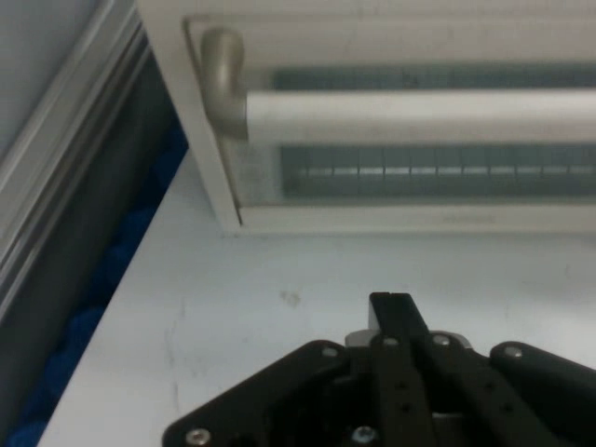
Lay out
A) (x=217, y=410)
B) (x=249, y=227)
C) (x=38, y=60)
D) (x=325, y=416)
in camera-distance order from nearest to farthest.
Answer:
(x=217, y=410)
(x=325, y=416)
(x=249, y=227)
(x=38, y=60)

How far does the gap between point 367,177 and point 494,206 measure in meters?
0.11

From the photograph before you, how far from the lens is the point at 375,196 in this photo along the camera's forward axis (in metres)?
0.51

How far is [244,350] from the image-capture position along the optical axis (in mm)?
494

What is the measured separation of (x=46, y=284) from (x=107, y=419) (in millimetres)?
262

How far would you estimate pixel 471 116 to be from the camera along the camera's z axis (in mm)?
248

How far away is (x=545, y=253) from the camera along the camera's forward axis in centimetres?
51.6

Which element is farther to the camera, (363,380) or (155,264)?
(155,264)

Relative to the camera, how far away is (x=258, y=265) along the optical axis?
20.54 inches

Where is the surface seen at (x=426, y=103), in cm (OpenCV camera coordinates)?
(5.6, -5.2, 24.8)

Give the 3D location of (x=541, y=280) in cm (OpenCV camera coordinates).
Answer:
(21.7, 5.2, 50.7)

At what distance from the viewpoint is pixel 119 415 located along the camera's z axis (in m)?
0.48

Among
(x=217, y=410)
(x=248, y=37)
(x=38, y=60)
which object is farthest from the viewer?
(x=38, y=60)

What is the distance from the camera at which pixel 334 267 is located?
51.8 cm

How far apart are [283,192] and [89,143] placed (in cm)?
30.6

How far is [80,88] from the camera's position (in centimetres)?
63.7

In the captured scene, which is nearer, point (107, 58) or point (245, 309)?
point (245, 309)

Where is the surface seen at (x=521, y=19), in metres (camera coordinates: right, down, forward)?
(0.102, -0.093, 0.259)

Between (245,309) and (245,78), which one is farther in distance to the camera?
(245,309)

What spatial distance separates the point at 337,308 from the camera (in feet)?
1.66

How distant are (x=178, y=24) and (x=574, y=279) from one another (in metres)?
0.41

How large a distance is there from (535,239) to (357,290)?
17.1cm

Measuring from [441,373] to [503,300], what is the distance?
410mm
